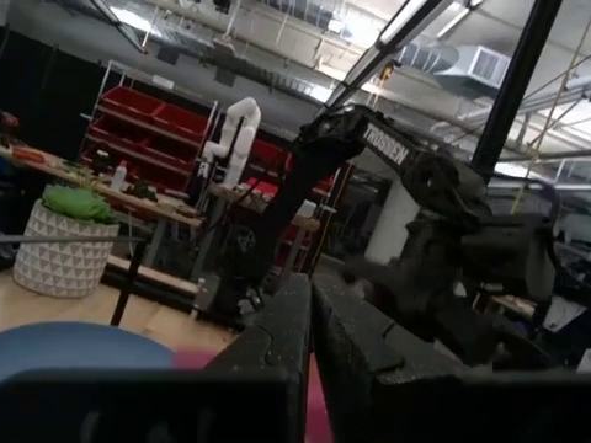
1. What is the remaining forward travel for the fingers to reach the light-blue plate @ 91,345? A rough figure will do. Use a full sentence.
The light-blue plate @ 91,345 lies ahead of the gripper tips, along the gripper axis, by 0.23 m.
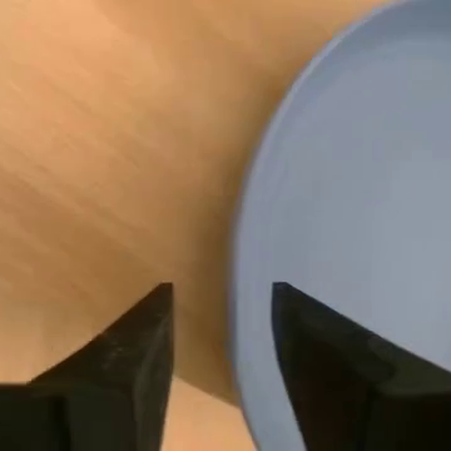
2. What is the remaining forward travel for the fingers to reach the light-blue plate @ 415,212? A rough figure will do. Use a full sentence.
The light-blue plate @ 415,212 lies ahead of the gripper tips, along the gripper axis, by 0.07 m.
